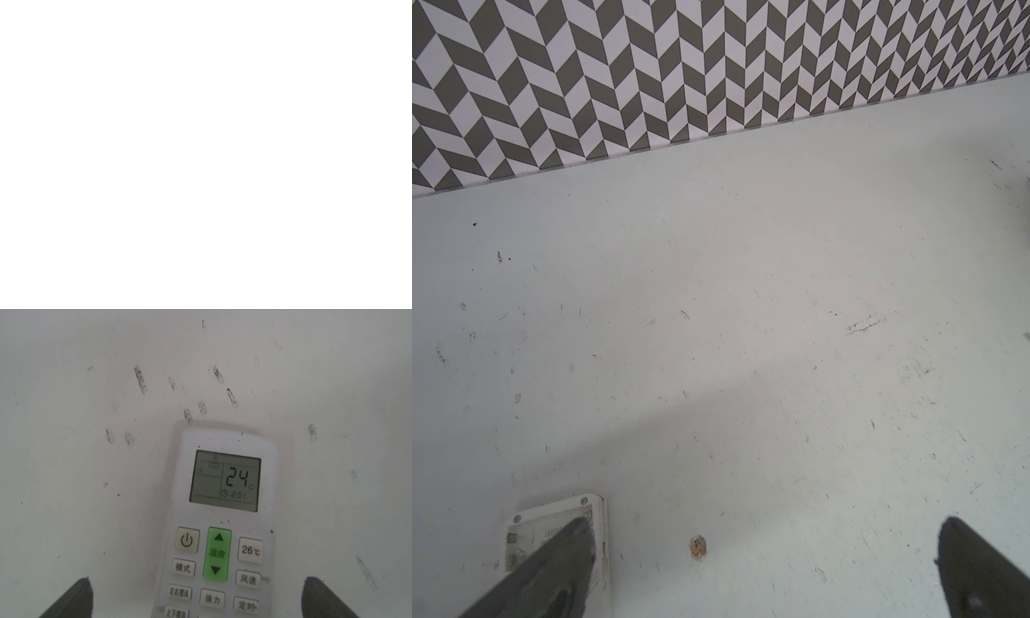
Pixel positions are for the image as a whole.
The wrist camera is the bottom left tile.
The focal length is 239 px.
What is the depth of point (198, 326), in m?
0.18
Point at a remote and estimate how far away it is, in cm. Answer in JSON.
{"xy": [224, 522], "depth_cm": 12.1}
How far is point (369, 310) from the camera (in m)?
0.17
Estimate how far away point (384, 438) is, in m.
0.14
